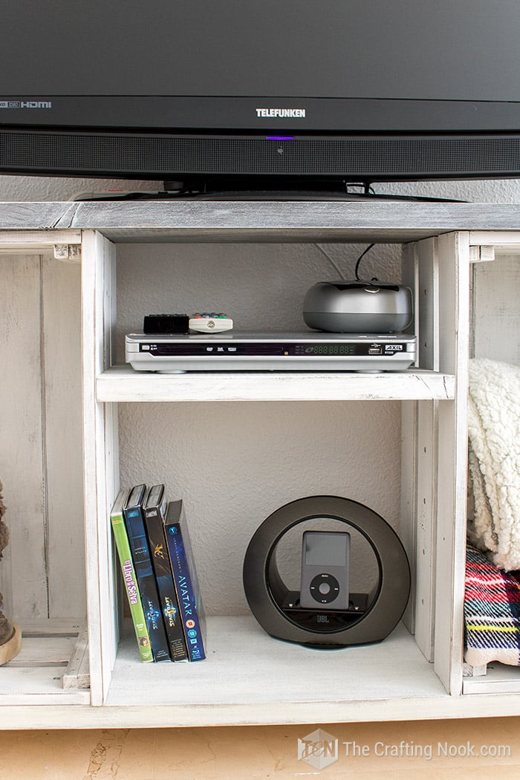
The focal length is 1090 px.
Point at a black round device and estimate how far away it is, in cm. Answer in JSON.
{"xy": [326, 576], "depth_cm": 125.4}
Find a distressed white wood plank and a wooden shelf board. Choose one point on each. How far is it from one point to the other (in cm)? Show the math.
Distressed white wood plank: pixel (97, 461), depth ≈ 110.0 cm
Wooden shelf board: pixel (270, 387), depth ≈ 109.2 cm
Difference across the image ≈ 18.9 cm
Depth difference = 110.0 − 109.2 = 0.8 cm
Distance = √(difference across the image² + depth difference²) = √(18.9² + 0.8²) = 18.9 cm
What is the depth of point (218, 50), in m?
1.111
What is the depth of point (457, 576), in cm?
112.6
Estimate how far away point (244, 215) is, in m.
1.077
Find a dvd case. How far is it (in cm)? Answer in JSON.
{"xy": [185, 579], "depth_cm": 119.4}
